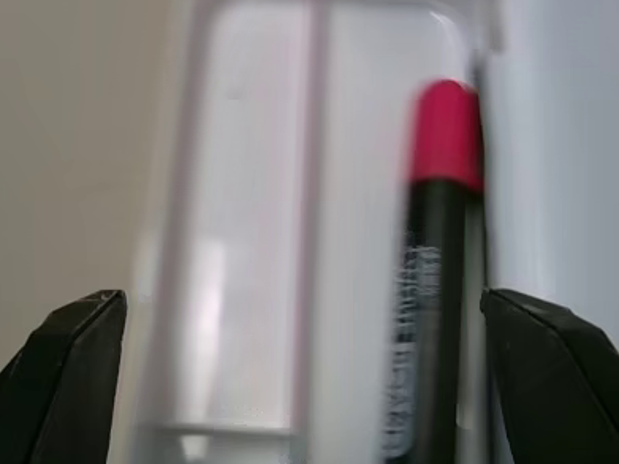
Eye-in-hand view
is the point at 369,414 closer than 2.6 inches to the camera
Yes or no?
no

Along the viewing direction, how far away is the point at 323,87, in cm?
18.2 centimetres or so.

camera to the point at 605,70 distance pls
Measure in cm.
Close to 15.2 centimetres.

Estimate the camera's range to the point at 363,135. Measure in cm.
It's roughly 17.6 centimetres from the lens.

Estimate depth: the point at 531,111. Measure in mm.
It's about 166 millimetres away.

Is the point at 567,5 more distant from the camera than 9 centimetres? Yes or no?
yes

